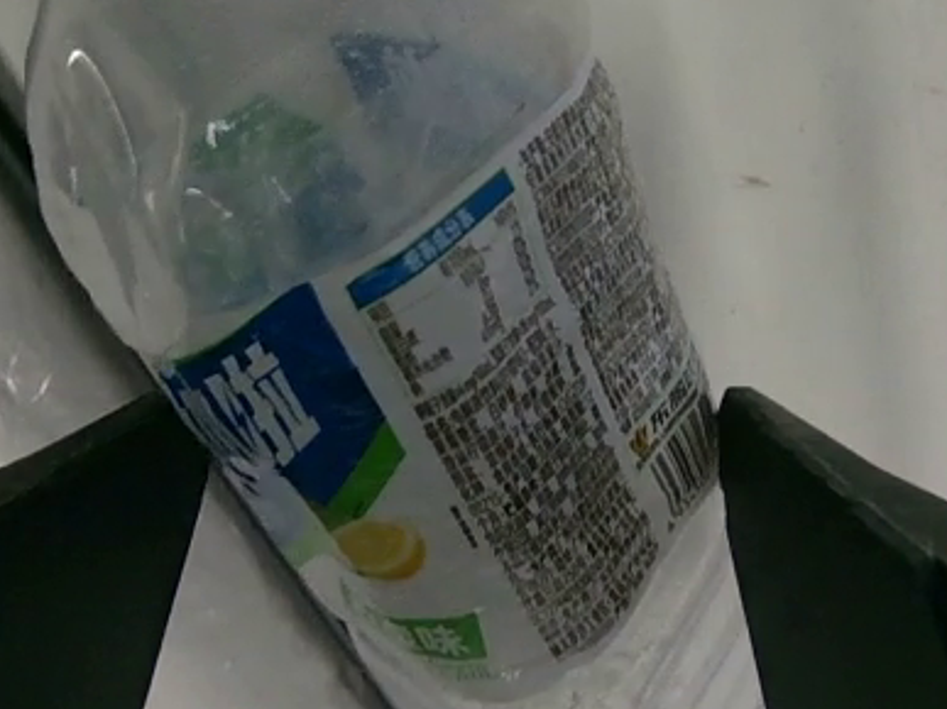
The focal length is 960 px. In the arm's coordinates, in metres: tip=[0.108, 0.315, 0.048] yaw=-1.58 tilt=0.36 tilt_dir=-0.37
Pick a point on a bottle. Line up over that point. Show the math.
Bottle: pixel (336, 174)
Where the gripper would land: (458, 406)
Gap right in the picture ≈ -0.014 m
Gap up in the picture ≈ 0.051 m
Picture right, in the arm's axes = (cos(yaw), sin(yaw)) = (cos(-1.58), sin(-1.58)) = (-0.009, -1.000)
Picture up, in the arm's axes = (-sin(yaw), cos(yaw)) = (1.000, -0.009)
Move = gap right * picture right + gap up * picture up = -0.014 * (-0.009, -1.000) + 0.051 * (1.000, -0.009) = (0.051, 0.014) m
Target = tip + move = (0.108, 0.315) + (0.051, 0.014) = (0.159, 0.329) m
Length of the move = sqrt(0.051^2 + 0.014^2) = 0.053 m
Already lined up (within 0.02 m)? 0.053 >= 0.02, so no
